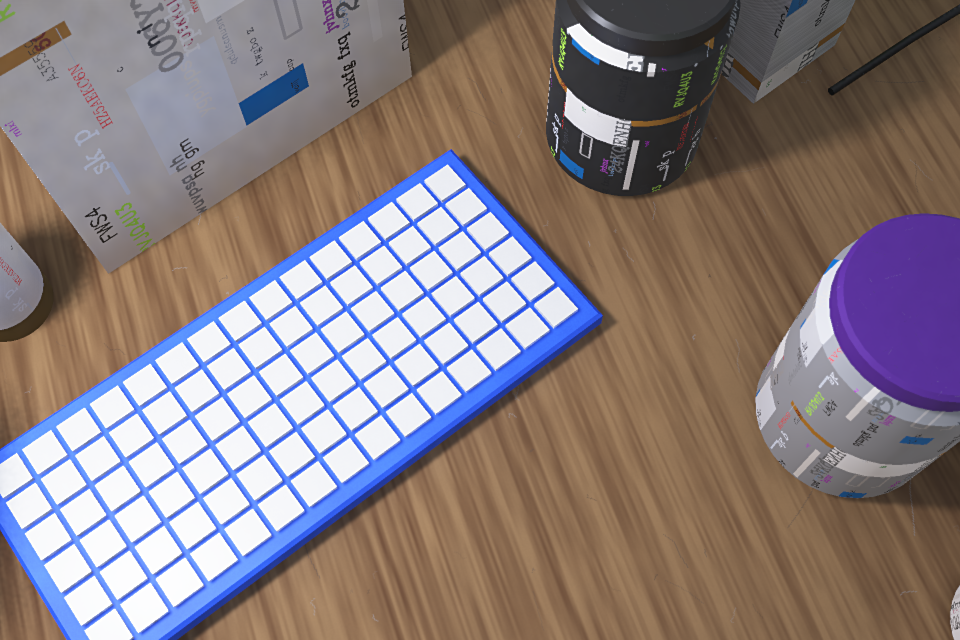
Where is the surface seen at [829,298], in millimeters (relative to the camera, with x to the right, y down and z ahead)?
(143, -9, 443)

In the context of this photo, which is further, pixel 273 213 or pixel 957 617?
pixel 273 213

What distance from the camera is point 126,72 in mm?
486

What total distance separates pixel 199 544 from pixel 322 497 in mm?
62

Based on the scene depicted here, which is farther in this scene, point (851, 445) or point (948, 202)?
point (948, 202)

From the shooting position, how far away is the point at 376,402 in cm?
54.5

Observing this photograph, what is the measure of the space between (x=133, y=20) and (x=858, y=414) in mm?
347

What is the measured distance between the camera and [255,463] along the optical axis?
529 mm

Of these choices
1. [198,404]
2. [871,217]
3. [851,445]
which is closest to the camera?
[851,445]

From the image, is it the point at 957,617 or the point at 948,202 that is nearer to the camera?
the point at 957,617

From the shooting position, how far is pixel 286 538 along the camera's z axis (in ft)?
1.697

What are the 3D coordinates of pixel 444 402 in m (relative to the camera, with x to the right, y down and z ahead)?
(-0.018, 0.041, 0.541)

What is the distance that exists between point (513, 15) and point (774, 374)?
28.2 cm

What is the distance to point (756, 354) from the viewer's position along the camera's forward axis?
0.568 m

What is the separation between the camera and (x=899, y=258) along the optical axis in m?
0.436

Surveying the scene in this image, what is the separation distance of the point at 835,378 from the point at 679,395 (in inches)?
4.95

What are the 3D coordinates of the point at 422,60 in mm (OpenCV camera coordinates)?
(-34, -154, 646)

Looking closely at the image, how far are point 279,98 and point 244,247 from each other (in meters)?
0.084

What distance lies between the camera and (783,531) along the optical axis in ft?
1.740

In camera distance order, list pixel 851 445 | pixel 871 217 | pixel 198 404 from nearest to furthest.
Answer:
1. pixel 851 445
2. pixel 198 404
3. pixel 871 217

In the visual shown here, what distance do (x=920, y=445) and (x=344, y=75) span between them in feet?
1.145

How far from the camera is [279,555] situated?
0.516 m

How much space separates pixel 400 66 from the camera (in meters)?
0.625
